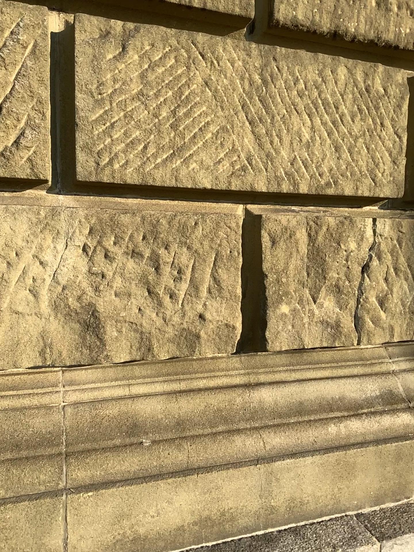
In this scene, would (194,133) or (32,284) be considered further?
(194,133)

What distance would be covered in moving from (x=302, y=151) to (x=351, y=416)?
880 mm

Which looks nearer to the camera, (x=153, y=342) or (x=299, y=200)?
(x=153, y=342)

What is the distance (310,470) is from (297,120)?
110 centimetres

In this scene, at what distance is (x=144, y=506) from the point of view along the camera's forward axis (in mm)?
1259

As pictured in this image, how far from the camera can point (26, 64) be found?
46.1 inches

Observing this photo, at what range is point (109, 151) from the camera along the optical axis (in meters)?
1.26

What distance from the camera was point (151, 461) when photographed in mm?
1263

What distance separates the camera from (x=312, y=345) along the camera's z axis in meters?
1.51

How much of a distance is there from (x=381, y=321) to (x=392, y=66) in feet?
2.87

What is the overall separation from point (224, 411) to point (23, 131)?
983 mm

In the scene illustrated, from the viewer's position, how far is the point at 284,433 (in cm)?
141

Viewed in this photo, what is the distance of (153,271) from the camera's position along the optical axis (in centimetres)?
133

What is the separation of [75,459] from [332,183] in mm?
1124

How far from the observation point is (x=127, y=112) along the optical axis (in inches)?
49.8

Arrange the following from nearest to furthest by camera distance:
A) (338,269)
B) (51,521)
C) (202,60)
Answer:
1. (51,521)
2. (202,60)
3. (338,269)

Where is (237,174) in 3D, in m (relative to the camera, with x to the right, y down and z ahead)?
(0.09, -0.29, 1.38)

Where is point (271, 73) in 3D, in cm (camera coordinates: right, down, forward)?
(20, -60, 140)

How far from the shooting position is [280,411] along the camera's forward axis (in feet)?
4.80

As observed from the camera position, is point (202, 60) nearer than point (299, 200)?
Yes

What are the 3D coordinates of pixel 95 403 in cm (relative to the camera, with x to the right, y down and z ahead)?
(-32, 39, 134)

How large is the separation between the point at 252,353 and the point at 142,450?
1.60 ft

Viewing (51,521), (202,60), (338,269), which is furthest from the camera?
(338,269)
